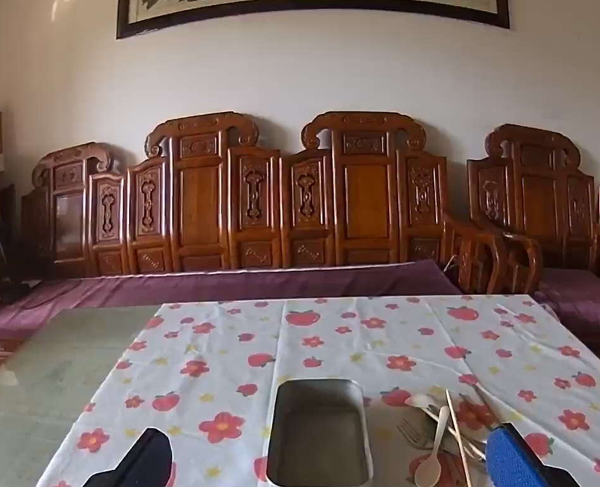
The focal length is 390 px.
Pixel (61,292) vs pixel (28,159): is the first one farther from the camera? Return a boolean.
false
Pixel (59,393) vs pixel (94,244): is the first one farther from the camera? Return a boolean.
false
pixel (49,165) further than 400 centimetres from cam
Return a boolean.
false
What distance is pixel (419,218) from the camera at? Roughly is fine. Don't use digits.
one hundred fifty-nine centimetres
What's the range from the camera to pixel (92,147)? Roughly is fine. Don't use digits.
one hundred sixty-six centimetres
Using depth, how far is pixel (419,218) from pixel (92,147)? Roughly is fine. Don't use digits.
one hundred fifty-four centimetres
